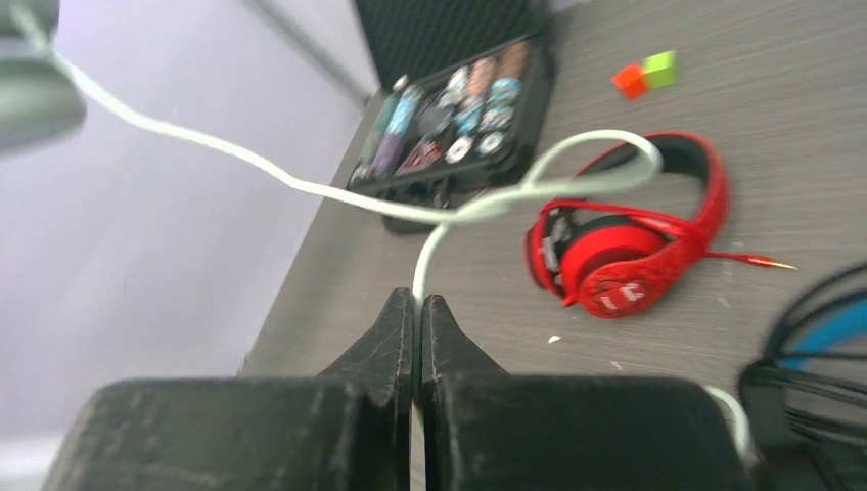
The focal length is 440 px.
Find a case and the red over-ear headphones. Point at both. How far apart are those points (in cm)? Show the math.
Case: pixel (431, 36), depth ≈ 71.2 cm
Red over-ear headphones: pixel (609, 261), depth ≈ 33.8 cm
Difference across the image ≈ 37.9 cm
Depth difference = 71.2 − 33.8 = 37.4 cm
Distance = √(difference across the image² + depth difference²) = √(37.9² + 37.4²) = 53.2 cm
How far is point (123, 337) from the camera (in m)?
0.74
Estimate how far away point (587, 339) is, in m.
0.40
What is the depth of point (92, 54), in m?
0.71
